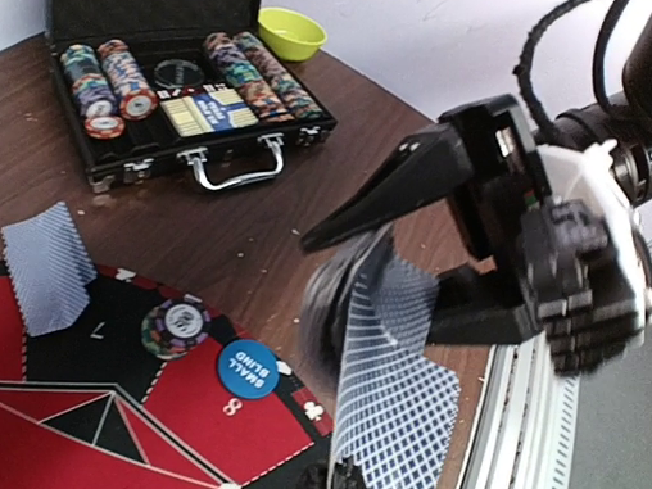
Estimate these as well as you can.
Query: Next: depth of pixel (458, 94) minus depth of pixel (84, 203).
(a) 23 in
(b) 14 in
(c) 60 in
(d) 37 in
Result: b
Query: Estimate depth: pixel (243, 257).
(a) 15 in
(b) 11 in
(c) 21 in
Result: a
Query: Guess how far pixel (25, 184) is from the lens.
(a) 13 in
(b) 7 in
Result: a
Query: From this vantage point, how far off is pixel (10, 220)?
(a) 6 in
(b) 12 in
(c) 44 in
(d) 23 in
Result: b
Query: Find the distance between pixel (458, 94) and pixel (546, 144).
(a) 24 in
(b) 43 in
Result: a
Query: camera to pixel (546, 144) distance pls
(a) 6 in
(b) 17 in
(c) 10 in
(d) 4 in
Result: a
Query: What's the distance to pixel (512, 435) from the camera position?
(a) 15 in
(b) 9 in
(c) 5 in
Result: a
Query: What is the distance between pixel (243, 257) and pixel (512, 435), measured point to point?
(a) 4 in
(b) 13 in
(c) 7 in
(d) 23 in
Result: b
